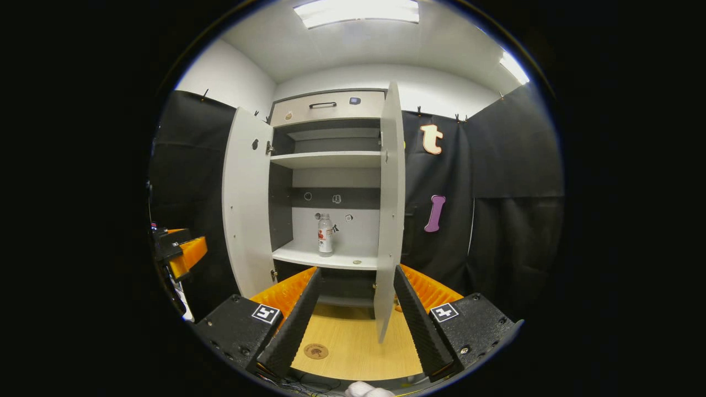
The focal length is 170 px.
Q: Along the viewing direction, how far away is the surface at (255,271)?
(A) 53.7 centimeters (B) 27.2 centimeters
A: (A) 53.7 centimeters
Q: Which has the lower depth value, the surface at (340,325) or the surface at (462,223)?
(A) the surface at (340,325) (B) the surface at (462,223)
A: (A) the surface at (340,325)
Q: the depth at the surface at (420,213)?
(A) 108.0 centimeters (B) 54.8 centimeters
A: (A) 108.0 centimeters
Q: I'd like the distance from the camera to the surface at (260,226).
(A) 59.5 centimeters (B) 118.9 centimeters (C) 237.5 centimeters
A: (A) 59.5 centimeters
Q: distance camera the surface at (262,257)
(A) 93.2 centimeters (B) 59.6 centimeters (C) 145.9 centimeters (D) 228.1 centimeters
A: (B) 59.6 centimeters
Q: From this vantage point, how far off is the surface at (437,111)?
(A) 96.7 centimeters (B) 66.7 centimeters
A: (A) 96.7 centimeters
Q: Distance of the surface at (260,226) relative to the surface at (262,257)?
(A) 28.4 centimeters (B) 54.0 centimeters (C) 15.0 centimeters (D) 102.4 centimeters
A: (C) 15.0 centimeters
